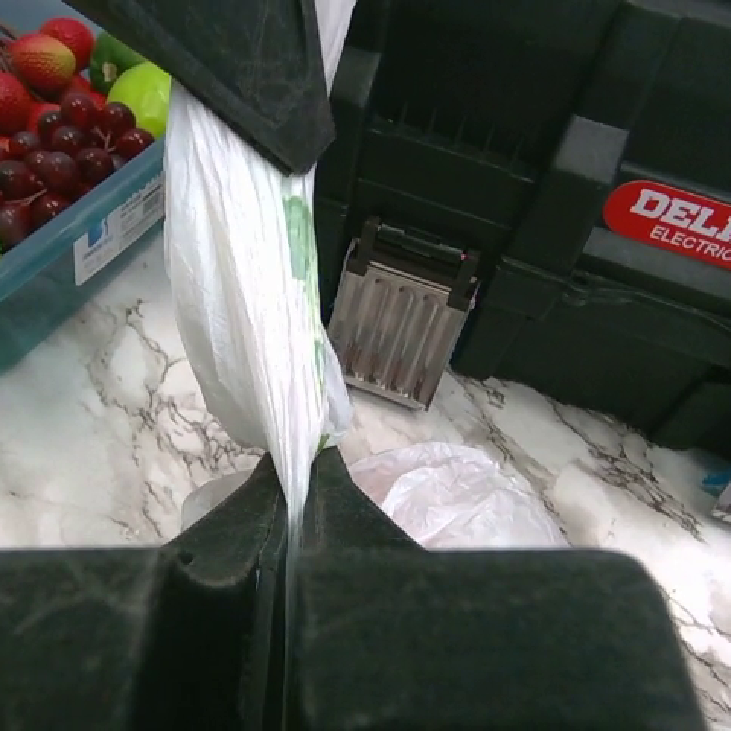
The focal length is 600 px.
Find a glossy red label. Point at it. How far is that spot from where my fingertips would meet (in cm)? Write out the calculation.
Where the fingertips would meet: pixel (306, 448), depth ≈ 14.9 cm
Glossy red label: pixel (698, 227), depth ≈ 24.1 cm
Ahead = object depth − fingertip depth = 24.1 − 14.9 = 9.2 cm
Right of the fingertips ≈ 15.5 cm
Down from the fingertips ≈ -7.7 cm
Total distance = √(ahead² + right² + down²) = √(9.2² + 15.5² + (-7.7)²) = 19.6 cm
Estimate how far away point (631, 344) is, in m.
0.30
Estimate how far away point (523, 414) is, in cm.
34.7
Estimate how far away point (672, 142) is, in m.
0.23
